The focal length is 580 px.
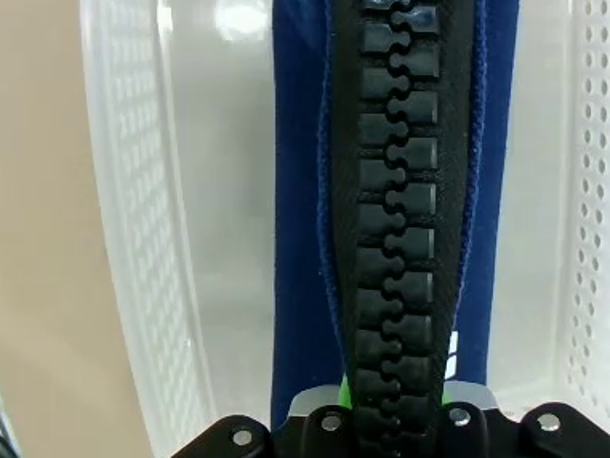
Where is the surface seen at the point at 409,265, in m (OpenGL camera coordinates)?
(0.016, -0.006, -0.089)

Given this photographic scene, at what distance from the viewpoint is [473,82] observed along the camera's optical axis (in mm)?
92

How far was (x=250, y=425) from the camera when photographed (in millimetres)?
110

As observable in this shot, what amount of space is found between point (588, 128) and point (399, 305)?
0.668 feet

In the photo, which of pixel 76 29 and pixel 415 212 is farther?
pixel 76 29

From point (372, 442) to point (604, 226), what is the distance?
0.197 meters

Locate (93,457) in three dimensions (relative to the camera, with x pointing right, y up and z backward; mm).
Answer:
(-116, -123, -285)

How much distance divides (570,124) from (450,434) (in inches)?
8.09

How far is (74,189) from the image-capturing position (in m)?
0.245

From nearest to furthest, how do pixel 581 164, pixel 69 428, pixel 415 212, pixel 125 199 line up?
1. pixel 415 212
2. pixel 125 199
3. pixel 581 164
4. pixel 69 428

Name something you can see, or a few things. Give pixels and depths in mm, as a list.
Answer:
- pouch (391, 149): 86 mm

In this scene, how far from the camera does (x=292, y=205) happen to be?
5.92 inches

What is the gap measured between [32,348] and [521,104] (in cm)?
26.3

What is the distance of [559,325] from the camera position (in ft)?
0.940

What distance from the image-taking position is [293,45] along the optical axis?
0.144 m

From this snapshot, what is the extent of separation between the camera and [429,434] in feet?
0.313

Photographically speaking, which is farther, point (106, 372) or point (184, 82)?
point (106, 372)

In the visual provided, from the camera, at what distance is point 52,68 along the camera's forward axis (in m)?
0.229
